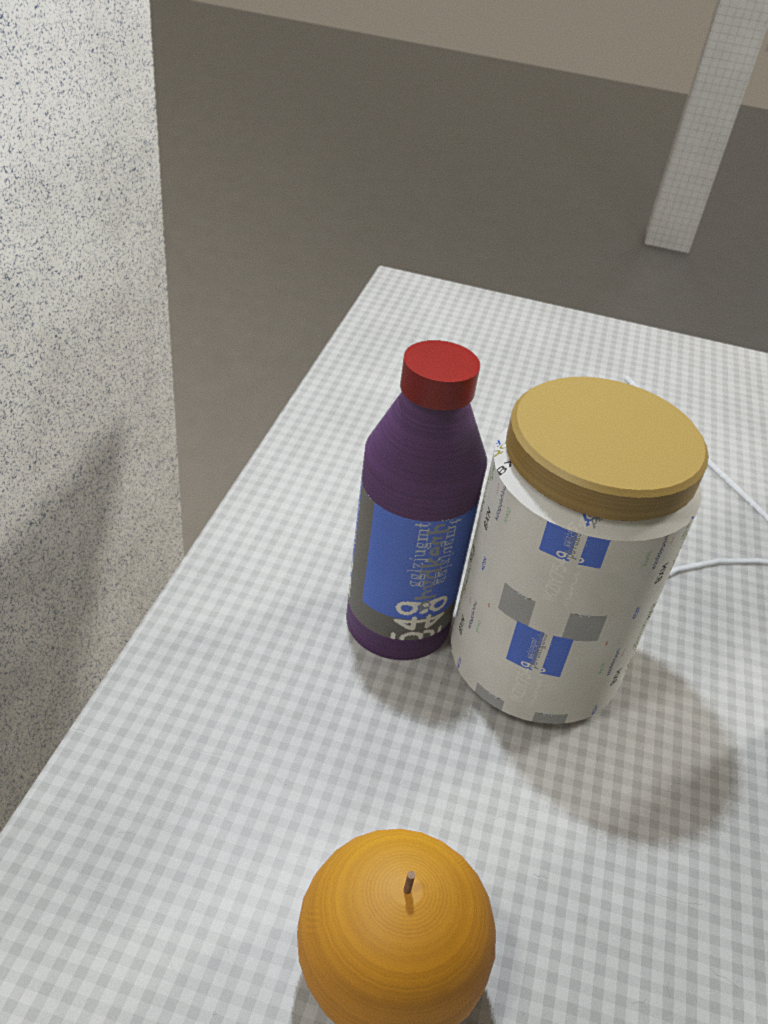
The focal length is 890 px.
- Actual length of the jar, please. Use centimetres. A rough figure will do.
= 15
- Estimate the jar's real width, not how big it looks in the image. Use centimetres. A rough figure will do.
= 8
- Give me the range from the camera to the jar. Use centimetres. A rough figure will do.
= 33
